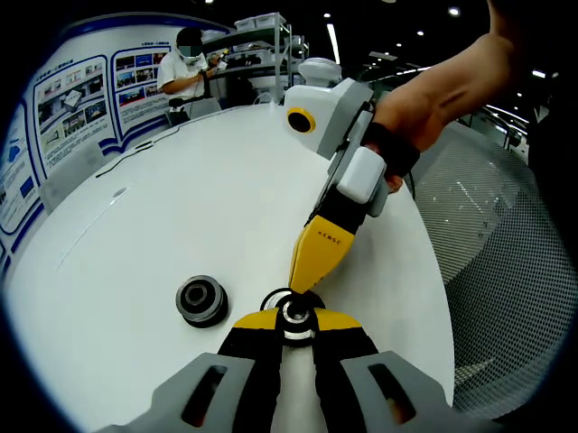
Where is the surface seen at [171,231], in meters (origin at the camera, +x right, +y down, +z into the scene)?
(-0.156, 0.013, 0.209)

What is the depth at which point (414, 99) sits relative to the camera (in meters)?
0.114

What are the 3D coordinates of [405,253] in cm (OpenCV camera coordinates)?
(12.3, 3.6, 18.0)

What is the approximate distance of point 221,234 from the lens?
0.205 m

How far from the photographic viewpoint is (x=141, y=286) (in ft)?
0.471

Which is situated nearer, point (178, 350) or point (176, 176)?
point (178, 350)

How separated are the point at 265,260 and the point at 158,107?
2.672 m

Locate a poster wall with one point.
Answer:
[81, 99]

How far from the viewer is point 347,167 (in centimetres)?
10.7

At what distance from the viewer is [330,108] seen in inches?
4.92

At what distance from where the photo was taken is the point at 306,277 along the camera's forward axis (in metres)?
0.108

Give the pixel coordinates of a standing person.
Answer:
(186, 72)

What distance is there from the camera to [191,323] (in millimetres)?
118

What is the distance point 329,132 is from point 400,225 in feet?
0.493

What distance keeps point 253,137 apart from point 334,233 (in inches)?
19.98

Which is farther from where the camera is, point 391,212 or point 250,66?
point 250,66

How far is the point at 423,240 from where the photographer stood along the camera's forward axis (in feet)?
0.635

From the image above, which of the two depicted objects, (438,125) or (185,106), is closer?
(438,125)

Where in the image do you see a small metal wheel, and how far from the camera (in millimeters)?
(296, 312), 125 millimeters

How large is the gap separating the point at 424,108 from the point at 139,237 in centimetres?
35.6
